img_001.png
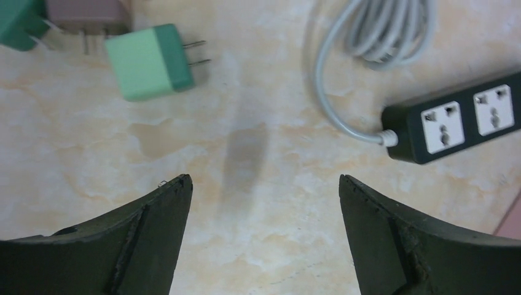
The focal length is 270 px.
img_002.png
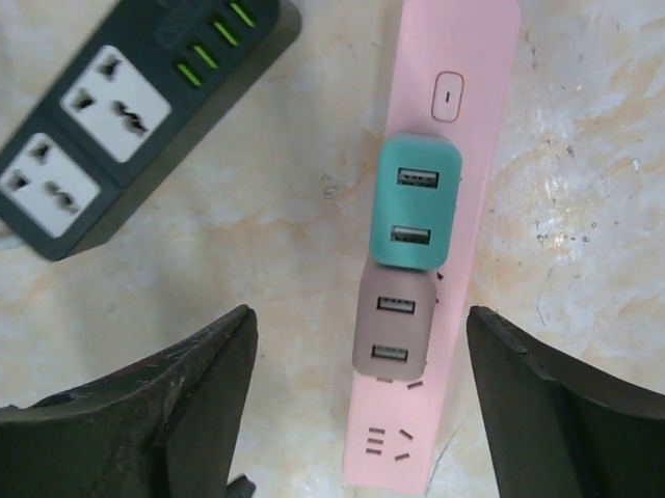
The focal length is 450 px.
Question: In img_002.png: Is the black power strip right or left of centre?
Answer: Left.

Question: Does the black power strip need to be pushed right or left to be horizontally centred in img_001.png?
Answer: Left.

